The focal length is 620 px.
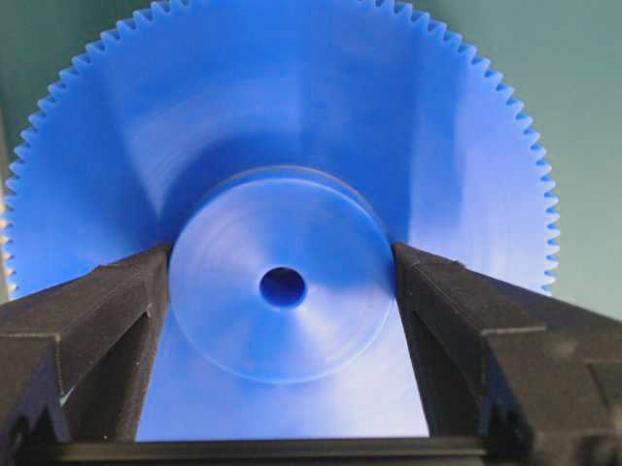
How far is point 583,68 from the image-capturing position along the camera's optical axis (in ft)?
0.659

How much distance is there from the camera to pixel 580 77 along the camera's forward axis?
0.662 feet

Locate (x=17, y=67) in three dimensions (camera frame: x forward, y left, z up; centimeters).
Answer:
(19.4, 8.9, 5.1)

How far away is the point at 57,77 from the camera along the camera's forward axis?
197 mm

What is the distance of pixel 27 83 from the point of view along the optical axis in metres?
0.196

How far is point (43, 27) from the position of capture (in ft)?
0.626

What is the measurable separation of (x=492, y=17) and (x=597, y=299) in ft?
0.367

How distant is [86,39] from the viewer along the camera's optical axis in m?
0.193

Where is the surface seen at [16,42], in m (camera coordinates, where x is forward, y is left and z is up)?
(0.192, 0.088, 0.058)

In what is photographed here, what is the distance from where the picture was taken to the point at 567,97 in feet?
0.669

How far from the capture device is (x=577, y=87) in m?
0.203

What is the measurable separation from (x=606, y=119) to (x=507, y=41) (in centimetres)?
4.5

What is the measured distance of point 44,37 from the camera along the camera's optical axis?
0.192 m

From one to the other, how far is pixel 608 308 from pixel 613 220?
0.116 feet

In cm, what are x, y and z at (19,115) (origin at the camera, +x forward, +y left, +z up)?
(19.9, 9.0, 3.7)
